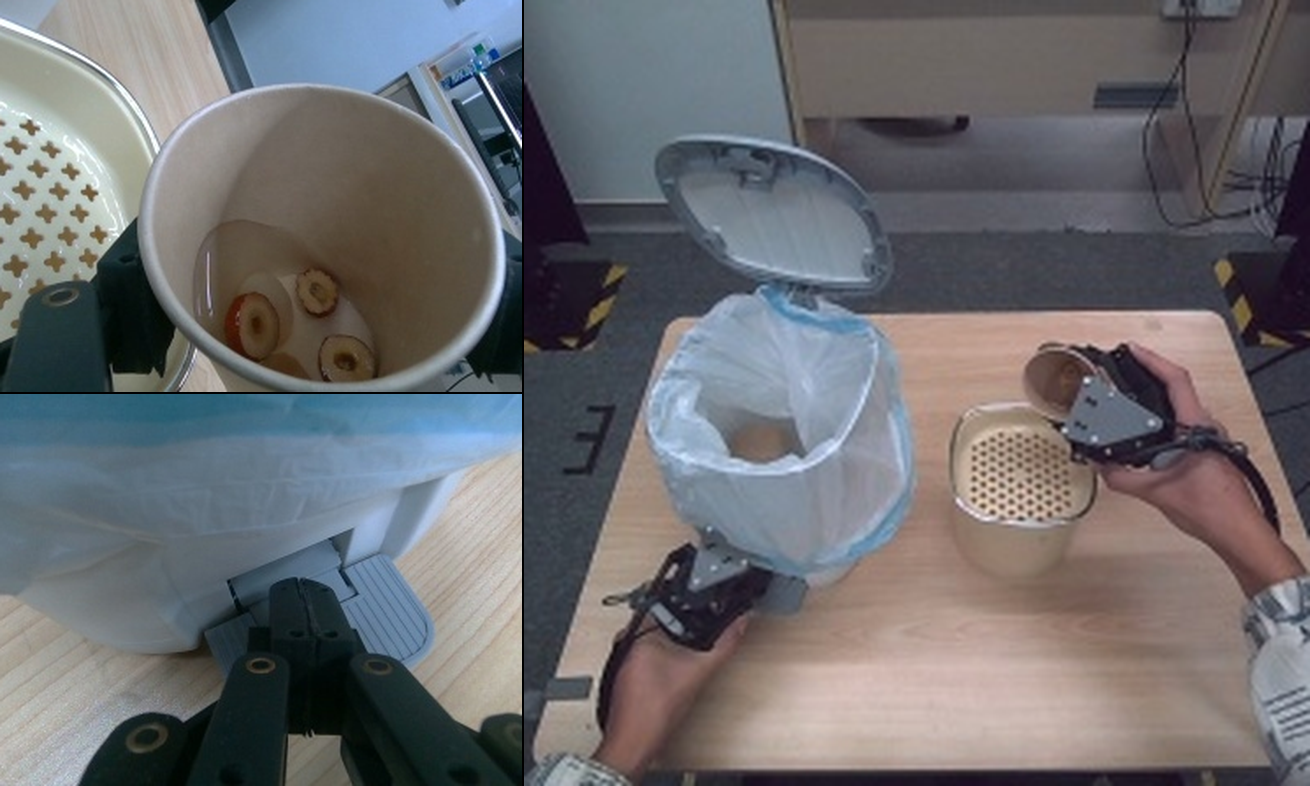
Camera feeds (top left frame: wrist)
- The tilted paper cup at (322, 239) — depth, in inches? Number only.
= 5
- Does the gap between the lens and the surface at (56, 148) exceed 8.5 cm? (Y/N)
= Y
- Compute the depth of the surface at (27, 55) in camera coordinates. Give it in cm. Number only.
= 14
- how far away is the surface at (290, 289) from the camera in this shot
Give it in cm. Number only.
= 14
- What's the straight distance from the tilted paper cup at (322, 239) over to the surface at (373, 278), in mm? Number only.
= 24
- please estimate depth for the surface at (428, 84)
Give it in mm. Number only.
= 1287
